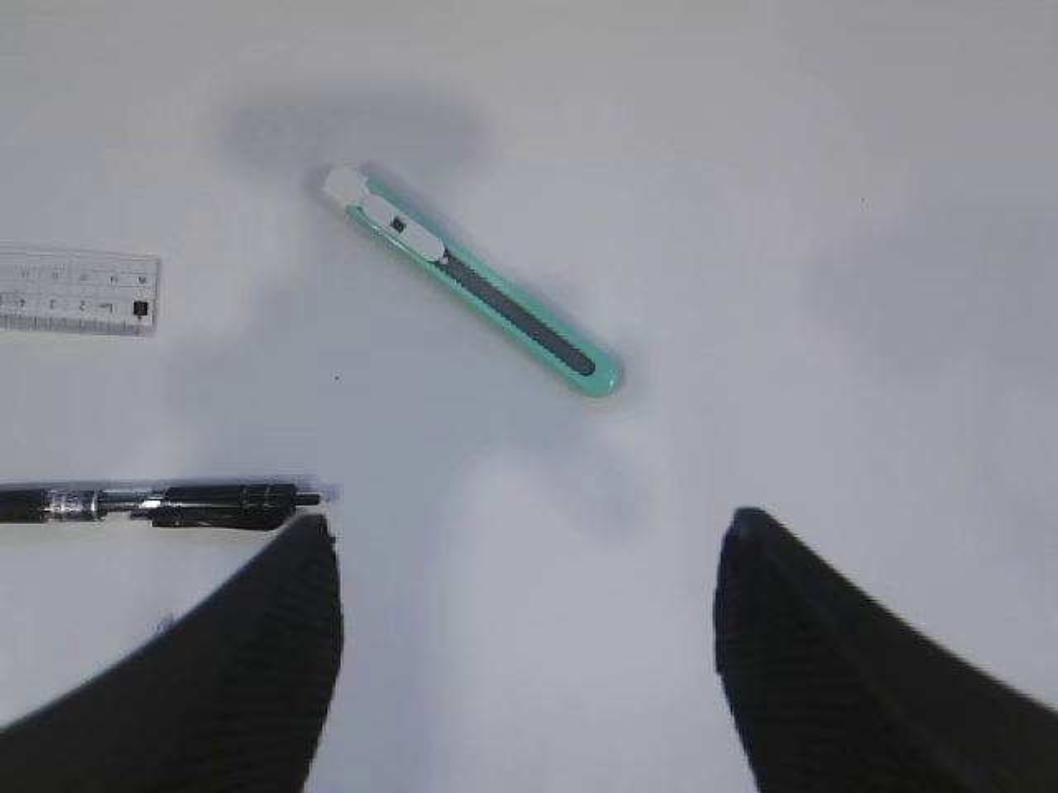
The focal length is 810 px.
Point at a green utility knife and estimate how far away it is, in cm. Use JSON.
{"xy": [366, 199], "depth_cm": 29.1}
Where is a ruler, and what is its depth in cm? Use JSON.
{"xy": [57, 289], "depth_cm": 29.7}
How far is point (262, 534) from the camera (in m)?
0.288
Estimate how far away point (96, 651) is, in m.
0.283
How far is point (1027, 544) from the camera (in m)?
0.292
